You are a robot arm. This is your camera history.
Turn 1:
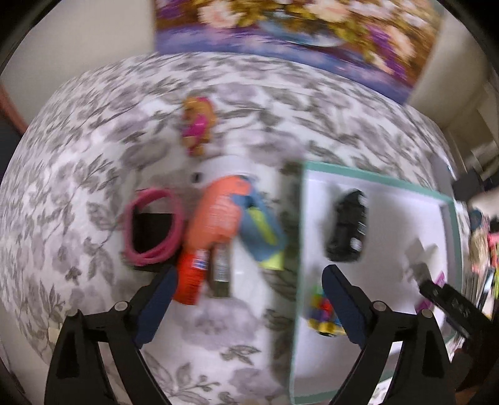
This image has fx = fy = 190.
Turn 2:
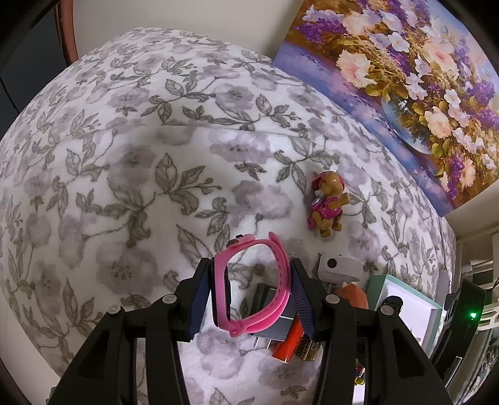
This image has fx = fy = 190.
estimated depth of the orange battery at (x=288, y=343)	15.5cm
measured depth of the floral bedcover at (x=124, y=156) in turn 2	19.2cm
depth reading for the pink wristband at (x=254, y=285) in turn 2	18.8cm
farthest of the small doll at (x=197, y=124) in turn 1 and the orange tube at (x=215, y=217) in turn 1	the small doll
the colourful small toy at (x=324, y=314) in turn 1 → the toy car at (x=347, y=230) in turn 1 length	7.7cm
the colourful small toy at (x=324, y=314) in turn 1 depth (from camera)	12.9cm
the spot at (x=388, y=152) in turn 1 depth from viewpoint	22.9cm
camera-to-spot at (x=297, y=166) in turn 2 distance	24.4cm
